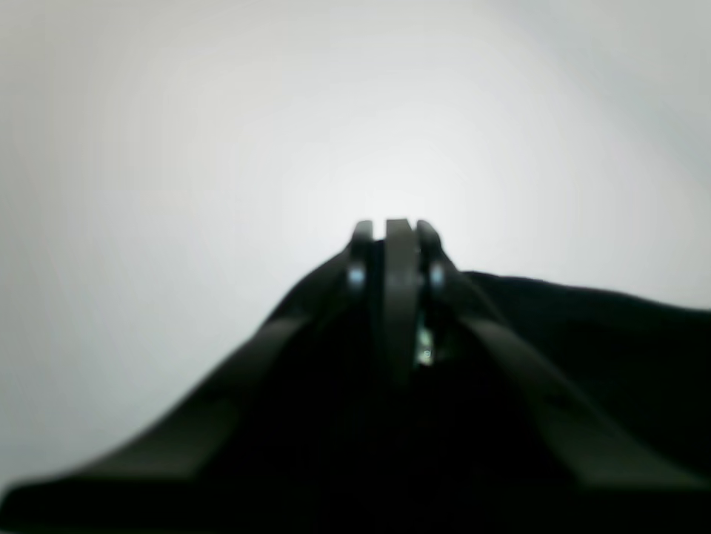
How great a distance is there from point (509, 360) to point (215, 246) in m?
0.11

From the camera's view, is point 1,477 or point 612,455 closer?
point 612,455

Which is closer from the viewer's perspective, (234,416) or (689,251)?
(234,416)

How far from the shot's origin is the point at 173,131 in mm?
155

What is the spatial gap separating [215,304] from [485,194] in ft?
0.33

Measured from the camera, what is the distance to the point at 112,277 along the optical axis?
14.7 cm

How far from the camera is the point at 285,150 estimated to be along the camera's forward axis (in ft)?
0.49

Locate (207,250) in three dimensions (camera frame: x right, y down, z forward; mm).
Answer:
(-51, -6, 144)

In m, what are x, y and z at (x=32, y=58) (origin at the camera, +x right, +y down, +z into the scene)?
(-0.128, -0.083, 0.169)

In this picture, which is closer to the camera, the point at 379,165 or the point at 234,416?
the point at 234,416

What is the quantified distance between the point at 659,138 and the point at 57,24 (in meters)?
0.23

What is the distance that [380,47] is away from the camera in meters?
0.15

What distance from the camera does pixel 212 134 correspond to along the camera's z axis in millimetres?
153

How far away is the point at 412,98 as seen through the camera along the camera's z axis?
5.72 inches

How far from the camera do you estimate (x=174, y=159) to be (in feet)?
0.50

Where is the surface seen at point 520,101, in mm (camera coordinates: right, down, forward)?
(59, -59, 140)

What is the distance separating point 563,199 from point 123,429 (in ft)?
0.54

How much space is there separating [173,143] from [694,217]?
0.18m

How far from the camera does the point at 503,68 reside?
143 mm

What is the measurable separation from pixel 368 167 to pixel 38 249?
0.12m

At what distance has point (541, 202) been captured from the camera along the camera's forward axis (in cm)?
13.2
